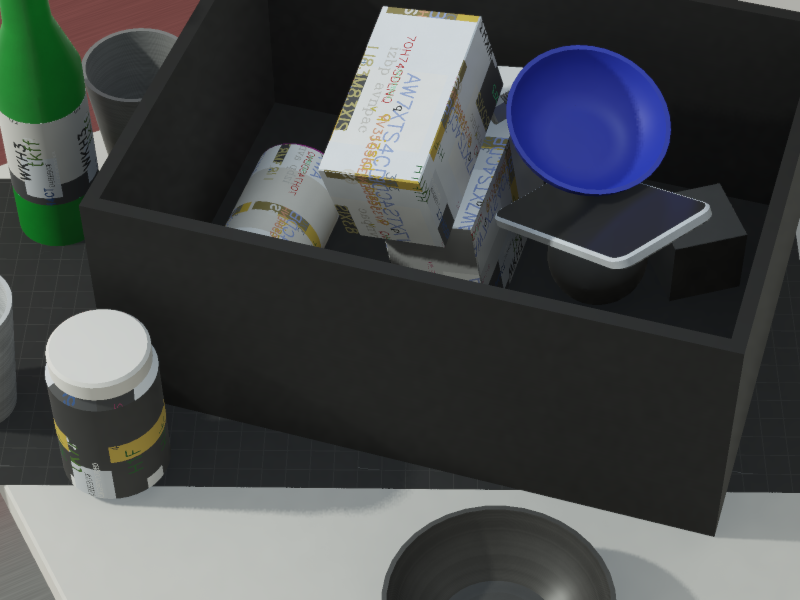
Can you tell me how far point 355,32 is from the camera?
4.919 feet

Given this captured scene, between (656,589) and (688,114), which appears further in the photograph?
(688,114)

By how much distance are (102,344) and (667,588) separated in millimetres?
369

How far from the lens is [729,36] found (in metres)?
1.399

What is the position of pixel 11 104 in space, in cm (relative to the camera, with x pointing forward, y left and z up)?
(138.8, 25.3, 12.7)

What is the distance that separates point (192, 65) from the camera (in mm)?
1379

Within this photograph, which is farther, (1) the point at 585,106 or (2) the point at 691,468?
(1) the point at 585,106

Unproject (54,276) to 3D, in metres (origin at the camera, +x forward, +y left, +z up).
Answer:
(1.461, 0.237, 0.016)

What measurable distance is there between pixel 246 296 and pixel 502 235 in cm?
20.8

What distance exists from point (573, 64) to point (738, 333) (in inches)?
10.25

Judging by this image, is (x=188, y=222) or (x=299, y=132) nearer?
(x=188, y=222)

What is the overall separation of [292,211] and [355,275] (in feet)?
0.607

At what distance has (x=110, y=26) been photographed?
9.052 feet

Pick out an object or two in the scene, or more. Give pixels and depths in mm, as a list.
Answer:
- box (412, 126): 1302 mm
- jar (107, 404): 1262 mm

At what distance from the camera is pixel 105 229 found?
1.274 meters

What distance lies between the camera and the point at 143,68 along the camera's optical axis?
150.7cm

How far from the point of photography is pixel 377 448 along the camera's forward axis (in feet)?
4.420

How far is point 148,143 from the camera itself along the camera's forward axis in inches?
52.43
